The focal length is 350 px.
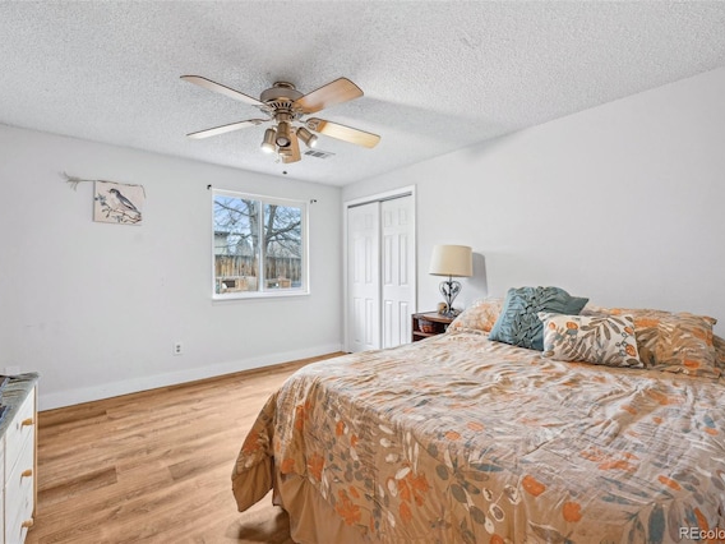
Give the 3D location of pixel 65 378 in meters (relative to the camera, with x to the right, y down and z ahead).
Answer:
(-2.59, 0.93, 2.96)

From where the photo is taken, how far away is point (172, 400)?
3085mm

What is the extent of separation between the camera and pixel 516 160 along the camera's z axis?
3.05 meters

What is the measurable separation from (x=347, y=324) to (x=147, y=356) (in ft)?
7.98

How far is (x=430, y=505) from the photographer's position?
102 cm

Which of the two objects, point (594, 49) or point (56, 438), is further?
point (56, 438)

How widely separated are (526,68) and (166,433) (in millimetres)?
3363

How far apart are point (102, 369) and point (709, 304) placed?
464 centimetres

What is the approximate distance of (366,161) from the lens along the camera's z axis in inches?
149

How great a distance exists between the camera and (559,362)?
1905 mm

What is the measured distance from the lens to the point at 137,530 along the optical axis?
5.09 ft

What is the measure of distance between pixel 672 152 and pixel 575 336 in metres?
1.44

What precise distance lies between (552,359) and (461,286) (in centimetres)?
160

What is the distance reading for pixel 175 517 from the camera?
64.5 inches

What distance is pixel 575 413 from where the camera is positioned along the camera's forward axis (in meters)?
1.21

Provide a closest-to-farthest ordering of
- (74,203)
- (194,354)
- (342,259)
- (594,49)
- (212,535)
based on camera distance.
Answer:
(212,535) < (594,49) < (74,203) < (194,354) < (342,259)

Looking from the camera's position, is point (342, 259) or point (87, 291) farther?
point (342, 259)

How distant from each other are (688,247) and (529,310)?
1.04 metres

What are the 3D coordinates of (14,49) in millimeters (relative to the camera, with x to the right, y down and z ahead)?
(-1826, -1168, 1771)

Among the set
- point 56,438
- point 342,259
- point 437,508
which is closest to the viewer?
point 437,508

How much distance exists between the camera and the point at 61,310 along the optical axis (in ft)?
9.70

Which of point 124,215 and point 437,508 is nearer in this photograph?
point 437,508

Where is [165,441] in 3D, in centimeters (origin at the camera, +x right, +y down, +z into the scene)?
(-136, 116, 235)
